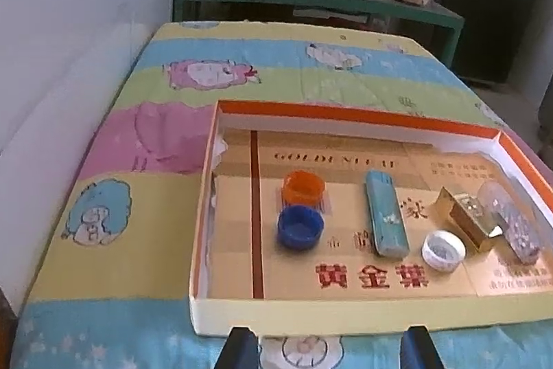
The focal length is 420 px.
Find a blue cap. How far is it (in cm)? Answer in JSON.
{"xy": [300, 224], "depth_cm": 29.1}
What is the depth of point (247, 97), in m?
0.452
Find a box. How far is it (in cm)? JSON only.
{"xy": [243, 280], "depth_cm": 25.3}
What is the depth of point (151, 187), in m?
0.307
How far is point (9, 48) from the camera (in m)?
0.181
